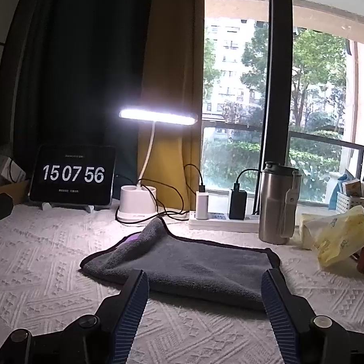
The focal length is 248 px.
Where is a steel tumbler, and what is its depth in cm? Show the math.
Pixel: (278, 205)
Edges: (260, 201), (297, 206)
Span in the image = √((297 − 260)² + (206 − 201)²) = 37 px
True span ≈ 8.0 cm
Distance = focal length × true span ÷ span in the image = 248 × 8.0 ÷ 37 = 53.6 cm
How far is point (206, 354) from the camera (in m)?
0.212
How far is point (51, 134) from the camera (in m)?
0.667
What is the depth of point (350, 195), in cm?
51.0
